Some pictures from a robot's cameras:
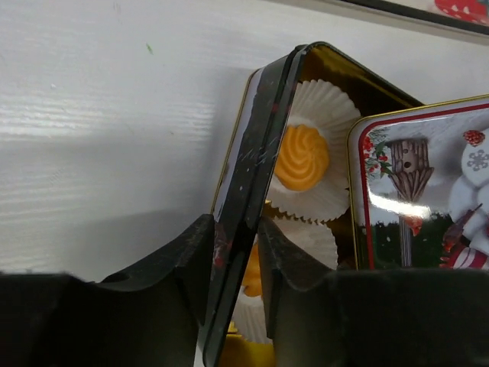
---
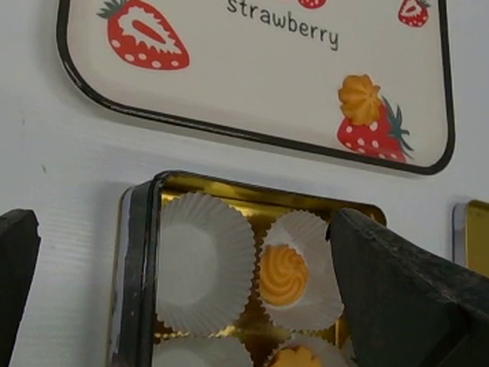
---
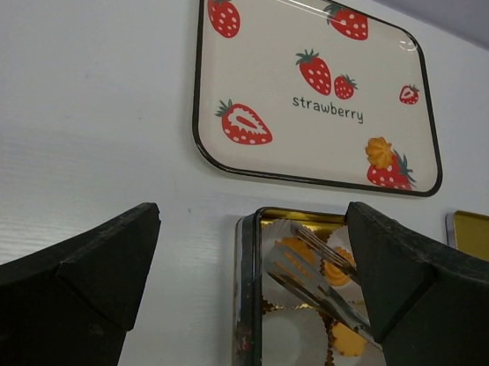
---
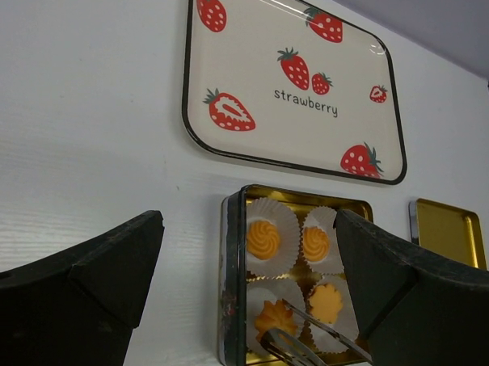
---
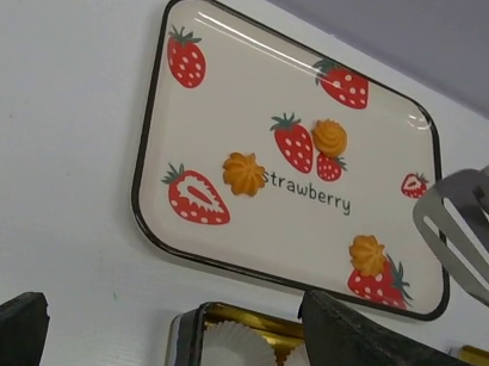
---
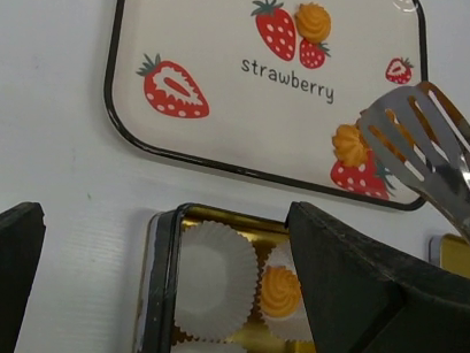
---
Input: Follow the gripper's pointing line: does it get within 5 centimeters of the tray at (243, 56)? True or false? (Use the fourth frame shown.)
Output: False.
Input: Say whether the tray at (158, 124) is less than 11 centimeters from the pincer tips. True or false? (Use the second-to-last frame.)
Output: False.
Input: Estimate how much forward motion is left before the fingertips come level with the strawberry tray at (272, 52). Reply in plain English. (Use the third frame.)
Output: The strawberry tray at (272, 52) is 29.3 centimeters ahead.
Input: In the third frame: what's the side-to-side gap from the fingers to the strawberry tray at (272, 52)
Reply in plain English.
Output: 1.5 centimeters to the right.
